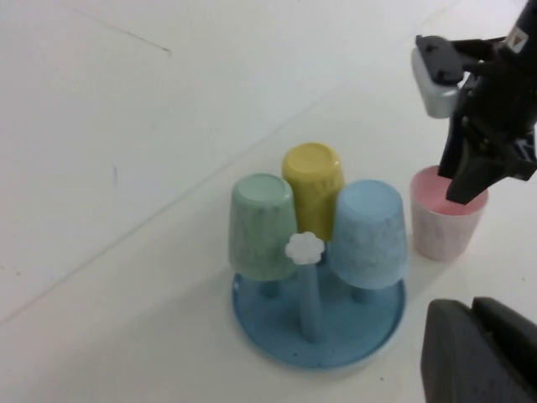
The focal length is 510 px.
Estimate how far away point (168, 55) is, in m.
0.60
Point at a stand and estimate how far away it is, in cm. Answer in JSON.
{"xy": [252, 312], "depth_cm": 56.3}
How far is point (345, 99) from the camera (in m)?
0.86
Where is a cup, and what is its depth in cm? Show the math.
Pixel: (445, 231)
Edges: (411, 201), (474, 232)
Span in pixels = √((474 - 411)² + (232 - 201)²) = 70 px
Real span ≈ 7.2 cm
Distance = focal length · real span / span in pixels = 510 · 7.2 / 70 = 52.5 cm
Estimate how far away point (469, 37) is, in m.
0.96
